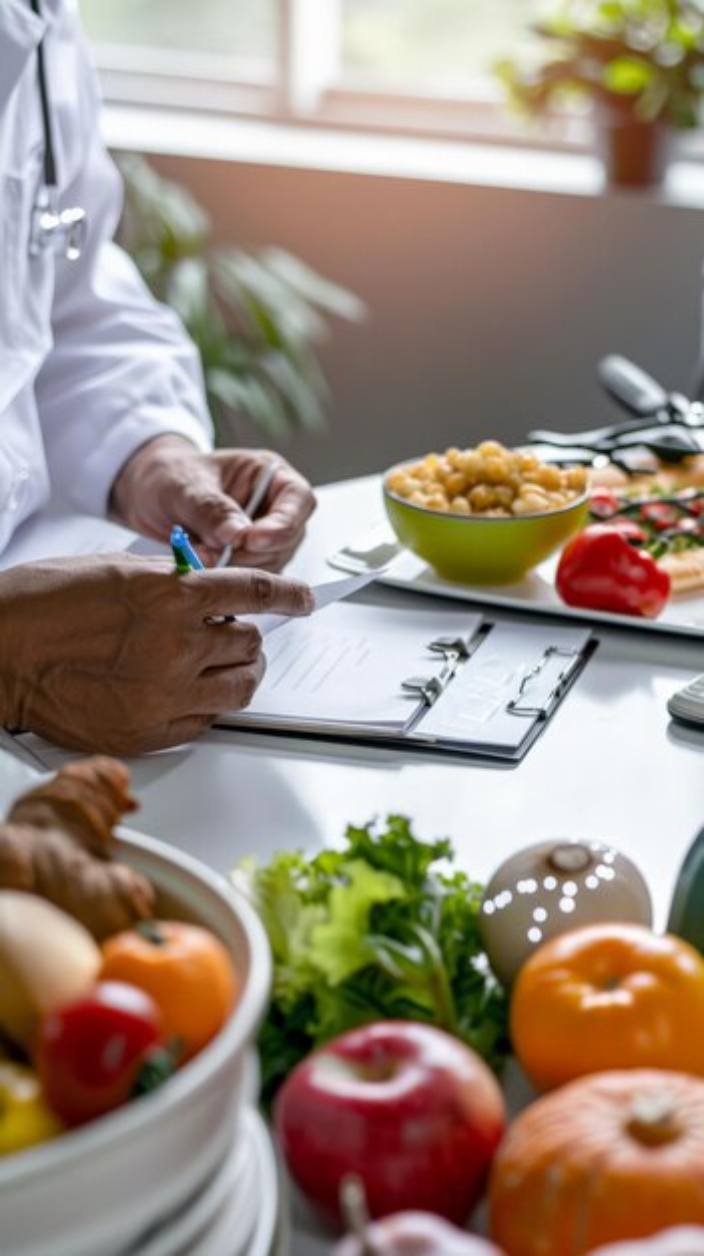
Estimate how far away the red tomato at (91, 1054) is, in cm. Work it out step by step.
Endpoints: (97, 982), (97, 1118)
Real span ≈ 4.5 cm
Span in the image = 1118 − 982 = 136 px
Focal length ≈ 1750 px
Depth = focal length × real span ÷ span in the image = 1750 × 4.5 ÷ 136 = 57.9 cm
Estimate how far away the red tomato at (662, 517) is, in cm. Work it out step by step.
Endpoints: (640, 517), (679, 517)
Real span ≈ 3.5 cm
Span in the image = 679 − 640 = 39 px
Depth = focal length × real span ÷ span in the image = 1750 × 3.5 ÷ 39 = 157.1 cm
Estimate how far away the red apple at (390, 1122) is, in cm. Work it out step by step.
Endpoints: (274, 1121), (506, 1121)
Real span ≈ 9.1 cm
Span in the image = 506 − 274 = 232 px
Depth = focal length × real span ÷ span in the image = 1750 × 9.1 ÷ 232 = 68.6 cm
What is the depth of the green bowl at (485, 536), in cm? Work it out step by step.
Endpoints: (382, 486), (586, 518)
Real span ≈ 17.5 cm
Span in the image = √((586 − 382)² + (518 − 486)²) = 206 px
Depth = focal length × real span ÷ span in the image = 1750 × 17.5 ÷ 206 = 148.7 cm
